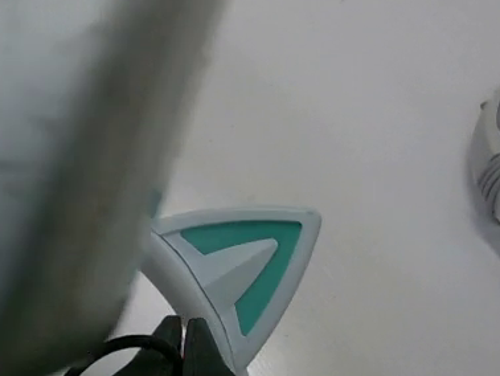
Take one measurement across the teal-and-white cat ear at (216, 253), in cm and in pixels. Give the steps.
True size ≈ 4.5 cm
Endpoints: (163, 218), (289, 301)
Size in the image = √((289 - 163)² + (301 - 218)²) = 151 px
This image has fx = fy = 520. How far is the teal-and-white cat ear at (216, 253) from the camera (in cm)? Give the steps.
Distance = focal length × true size / size in the image = 520 × 4.5 / 151 = 15.5 cm
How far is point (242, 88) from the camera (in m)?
0.453
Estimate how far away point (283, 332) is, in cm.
37.0
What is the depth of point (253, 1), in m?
0.490
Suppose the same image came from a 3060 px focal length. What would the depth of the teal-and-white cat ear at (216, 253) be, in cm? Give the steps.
Distance = focal length × true size / size in the image = 3060 × 4.5 / 151 = 91.2 cm
